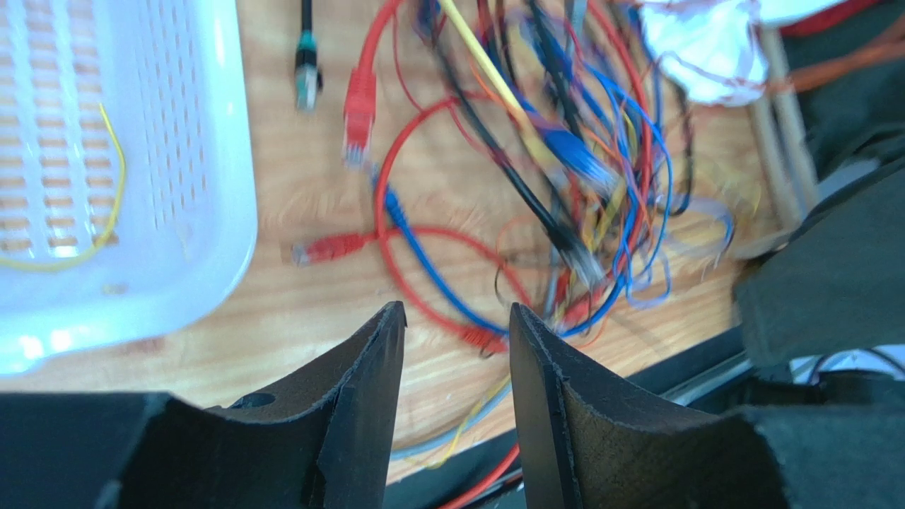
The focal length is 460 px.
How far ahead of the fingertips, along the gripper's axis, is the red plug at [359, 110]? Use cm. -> That'd be 18.9 centimeters.
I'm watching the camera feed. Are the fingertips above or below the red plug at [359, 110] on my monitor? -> In the 2D image, the fingertips are below the red plug at [359, 110].
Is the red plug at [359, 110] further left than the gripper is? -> yes
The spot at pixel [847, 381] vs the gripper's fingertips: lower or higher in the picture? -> In the picture, the spot at pixel [847, 381] appears lower than the gripper's fingertips.
